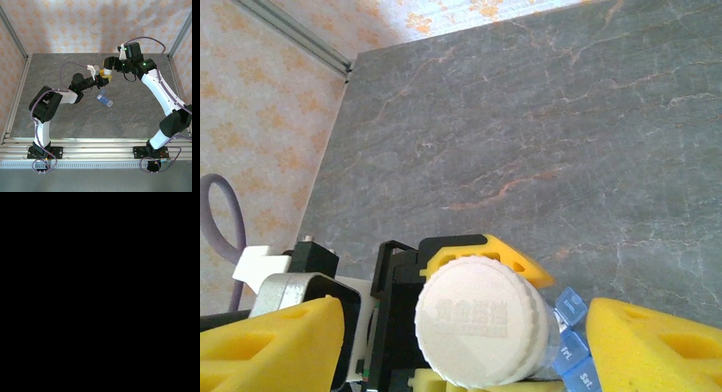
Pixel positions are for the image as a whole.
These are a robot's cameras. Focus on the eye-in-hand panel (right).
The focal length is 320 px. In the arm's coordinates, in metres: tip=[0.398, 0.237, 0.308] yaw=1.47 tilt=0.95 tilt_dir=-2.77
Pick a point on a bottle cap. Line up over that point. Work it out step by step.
Bottle cap: at (482, 331)
Where the gripper would land: (488, 313)
Gap right in the picture ≈ -0.002 m
Gap up in the picture ≈ -0.005 m
Picture right, in the arm's axes = (cos(yaw), sin(yaw)) = (cos(1.47), sin(1.47)) = (0.101, 0.995)
Picture up, in the arm's axes = (-sin(yaw), cos(yaw)) = (-0.995, 0.101)
Move = gap right × picture right + gap up × picture up = -0.002 × (0.101, 0.995) + (-0.005) × (-0.995, 0.101) = (0.005, -0.002) m
New position = tip + move = (0.398, 0.237) + (0.005, -0.002) = (0.403, 0.235) m
Distance to move = √(0.005² + (-0.002)²) = 0.005 m
Lined up to begin with (within 0.02 m)? 0.005 < 0.02, so yes
